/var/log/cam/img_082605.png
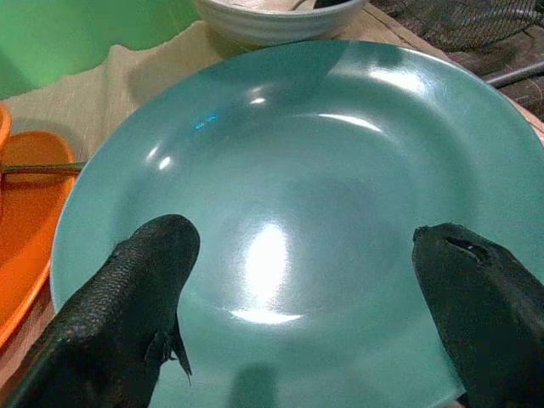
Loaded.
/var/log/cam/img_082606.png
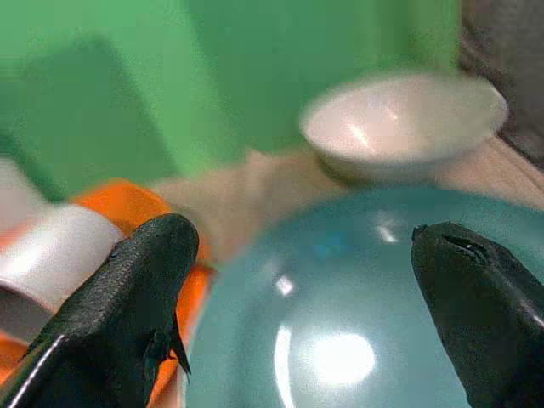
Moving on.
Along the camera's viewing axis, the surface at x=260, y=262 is 0.224 metres out.
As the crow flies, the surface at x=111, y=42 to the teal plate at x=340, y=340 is 0.333 metres.
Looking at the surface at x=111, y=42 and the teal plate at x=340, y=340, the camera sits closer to the teal plate at x=340, y=340.
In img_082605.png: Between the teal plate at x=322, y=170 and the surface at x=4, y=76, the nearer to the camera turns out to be the teal plate at x=322, y=170.
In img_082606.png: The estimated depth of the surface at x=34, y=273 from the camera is 0.205 metres.
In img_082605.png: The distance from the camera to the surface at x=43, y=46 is 0.316 metres.
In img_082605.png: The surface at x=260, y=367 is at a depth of 0.128 metres.
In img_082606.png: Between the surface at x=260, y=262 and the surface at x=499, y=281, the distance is 0.168 metres.
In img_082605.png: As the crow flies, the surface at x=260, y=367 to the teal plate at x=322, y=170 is 0.102 metres.
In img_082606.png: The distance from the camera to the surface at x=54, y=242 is 0.224 metres.
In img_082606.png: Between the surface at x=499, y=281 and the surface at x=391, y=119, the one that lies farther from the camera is the surface at x=391, y=119.
